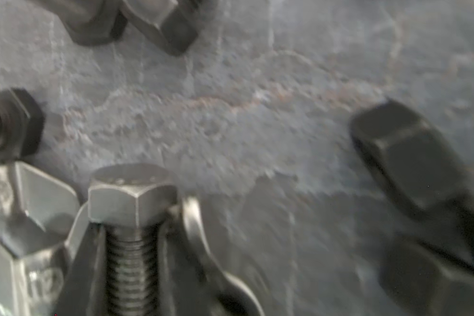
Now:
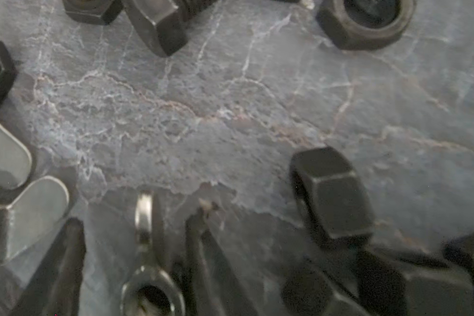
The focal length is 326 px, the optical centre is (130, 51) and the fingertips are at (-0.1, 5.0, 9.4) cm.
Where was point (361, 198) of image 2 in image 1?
[443, 151]
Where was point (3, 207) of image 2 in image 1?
[61, 245]
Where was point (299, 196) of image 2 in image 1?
[371, 164]
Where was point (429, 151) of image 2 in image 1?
out of view
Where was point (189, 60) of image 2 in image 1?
[209, 50]
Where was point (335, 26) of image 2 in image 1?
out of view
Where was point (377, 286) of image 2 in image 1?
out of view
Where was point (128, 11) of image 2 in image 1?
[132, 20]
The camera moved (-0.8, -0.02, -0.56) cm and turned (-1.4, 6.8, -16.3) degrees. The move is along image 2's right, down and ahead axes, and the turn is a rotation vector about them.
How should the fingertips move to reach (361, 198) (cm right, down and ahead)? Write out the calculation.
Match in image 1: (443, 151)
Lens distortion: small
Without the rotation = (443, 151) rotated by (1.4, -6.8, 16.3) degrees = (340, 204)
Shift in x = 340 − 361 = -21 px
Pixels from centre = 340 − 130 = 210 px
Depth = (focal length × move right − pixels from centre × move ahead) / shift = (326 × (-0.8) − 210 × (-0.56)) / (-21) = (-260.8 − (-117.6)) / (-21) = -143.2 / (-21) = 6.8 cm
Right of the camera ≈ 4.8 cm
Down from the camera ≈ 2.9 cm
From the fingertips = (right, down, depth) − fingertips = (4.8, 2.9, 6.8) − (-0.1, 5.0, 9.4) = (4.9, -2.1, -2.6) cm
Is that point where the fingertips would close? no
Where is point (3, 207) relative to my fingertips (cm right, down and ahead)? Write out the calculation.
Match in image 1: (61, 245)
Lens distortion: small, but non-square pixels can throw off triangulation
Estimated depth ≈ 10.4 cm
Right of the camera ≈ -4.1 cm
Down from the camera ≈ 4.7 cm
From the fingertips = (right, down, depth) − fingertips = (-4.1, 4.7, 10.4) − (-0.1, 5.0, 9.4) = (-4.0, -0.3, 1.0) cm
Is that point where the fingertips would close? maybe
